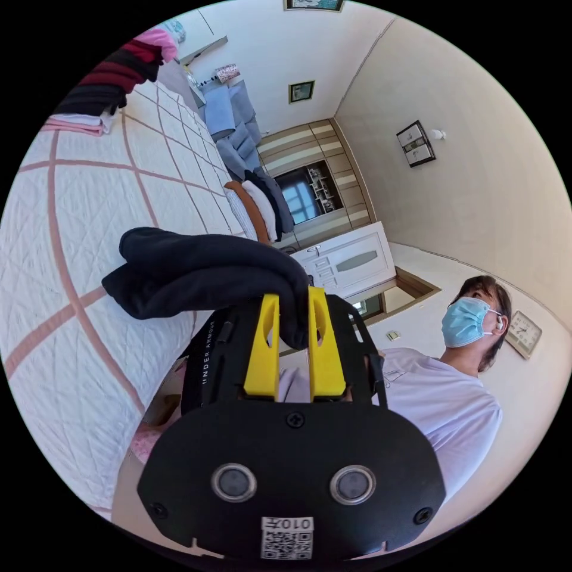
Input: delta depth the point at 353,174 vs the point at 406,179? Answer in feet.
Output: roughly 4 feet
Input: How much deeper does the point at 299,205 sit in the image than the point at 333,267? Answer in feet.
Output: roughly 4 feet
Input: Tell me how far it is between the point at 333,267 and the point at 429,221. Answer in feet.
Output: roughly 6 feet
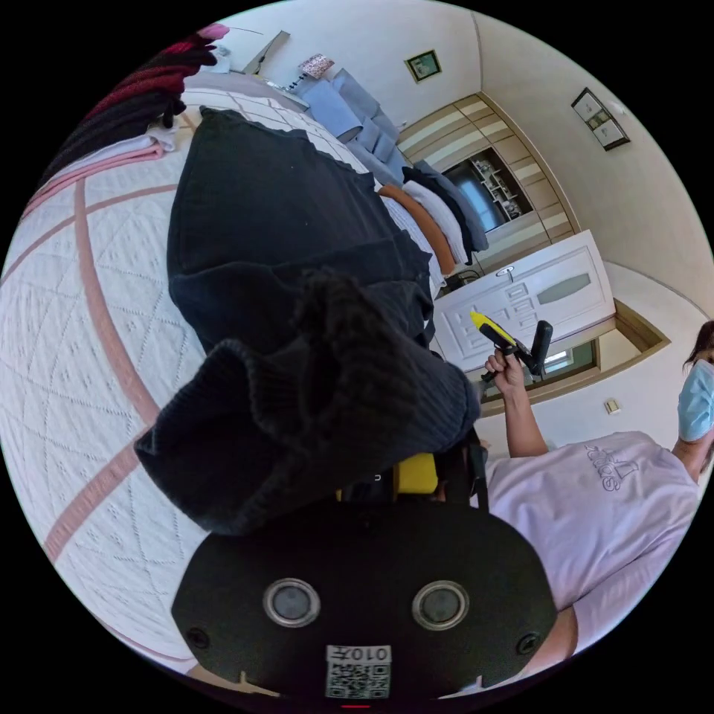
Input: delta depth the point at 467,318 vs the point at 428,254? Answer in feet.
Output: roughly 5 feet
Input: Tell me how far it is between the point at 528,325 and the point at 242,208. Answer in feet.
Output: roughly 8 feet
